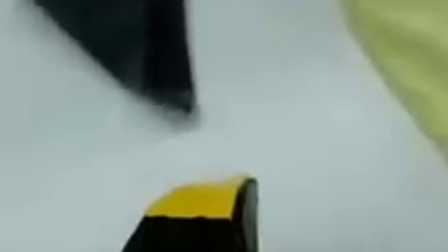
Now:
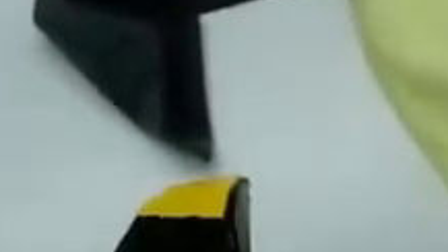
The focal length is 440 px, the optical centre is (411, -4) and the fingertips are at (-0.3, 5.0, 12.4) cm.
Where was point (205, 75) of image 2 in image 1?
[188, 32]
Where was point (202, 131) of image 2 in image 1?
[184, 84]
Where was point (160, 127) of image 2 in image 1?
[142, 81]
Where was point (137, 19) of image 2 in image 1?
out of view
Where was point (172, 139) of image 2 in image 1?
[154, 92]
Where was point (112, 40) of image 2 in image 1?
out of view
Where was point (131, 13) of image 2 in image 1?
out of view
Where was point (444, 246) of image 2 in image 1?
[431, 200]
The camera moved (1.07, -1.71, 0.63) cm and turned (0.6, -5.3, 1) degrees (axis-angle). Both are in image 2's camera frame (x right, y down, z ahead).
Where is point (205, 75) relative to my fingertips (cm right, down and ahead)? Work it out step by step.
In image 1: (188, 32)
Lens distortion: too large to triangulate
Depth by eye ≈ 19.3 cm
Right of the camera ≈ -9.9 cm
Down from the camera ≈ 3.8 cm
Offset = (right, down, depth) − fingertips = (-9.9, 3.8, 19.3) − (-0.3, 5.0, 12.4) = (-9.6, -1.2, 6.9) cm
Between the fingers? no
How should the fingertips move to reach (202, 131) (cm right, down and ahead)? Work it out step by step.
In image 1: (184, 84)
Lens distortion: too large to triangulate
Depth by eye ≈ 16.9 cm
Right of the camera ≈ -9.1 cm
Down from the camera ≈ 5.9 cm
Offset = (right, down, depth) − fingertips = (-9.1, 5.9, 16.9) − (-0.3, 5.0, 12.4) = (-8.8, 0.9, 4.5) cm
Between the fingers? no
